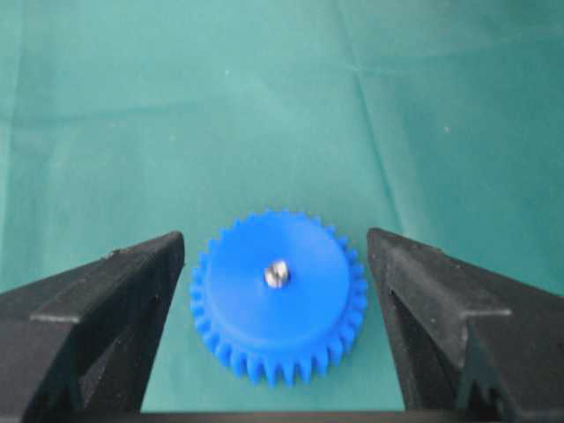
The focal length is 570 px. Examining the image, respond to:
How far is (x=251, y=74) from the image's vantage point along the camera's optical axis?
0.375m

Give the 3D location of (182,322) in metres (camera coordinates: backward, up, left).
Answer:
(-0.294, -0.053, 0.049)

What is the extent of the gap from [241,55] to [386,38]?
0.097m

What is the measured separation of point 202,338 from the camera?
29.0 cm

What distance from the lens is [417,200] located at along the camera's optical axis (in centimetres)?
32.1

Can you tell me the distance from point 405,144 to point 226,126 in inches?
4.32

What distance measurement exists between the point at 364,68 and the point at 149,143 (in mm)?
145

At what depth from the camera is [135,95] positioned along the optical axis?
374mm

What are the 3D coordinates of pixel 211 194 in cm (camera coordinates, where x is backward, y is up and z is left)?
(-33.3, 1.5, 3.9)

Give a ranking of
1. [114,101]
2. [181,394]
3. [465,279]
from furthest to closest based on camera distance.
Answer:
[114,101] → [181,394] → [465,279]

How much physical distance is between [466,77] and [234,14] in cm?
16.4

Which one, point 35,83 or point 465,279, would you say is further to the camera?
point 35,83

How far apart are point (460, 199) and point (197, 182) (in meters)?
0.151

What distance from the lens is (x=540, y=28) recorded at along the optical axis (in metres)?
0.376

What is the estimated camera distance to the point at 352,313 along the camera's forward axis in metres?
0.257

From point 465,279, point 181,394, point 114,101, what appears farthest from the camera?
point 114,101

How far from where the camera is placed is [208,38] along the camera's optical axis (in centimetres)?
39.3

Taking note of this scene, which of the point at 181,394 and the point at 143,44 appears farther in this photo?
the point at 143,44

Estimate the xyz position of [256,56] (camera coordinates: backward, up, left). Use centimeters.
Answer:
(-38.2, 10.9, 1.4)

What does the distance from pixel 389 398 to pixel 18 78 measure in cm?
31.4

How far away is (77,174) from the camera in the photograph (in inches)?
13.65

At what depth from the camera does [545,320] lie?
3.36 inches

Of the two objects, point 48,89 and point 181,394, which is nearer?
point 181,394
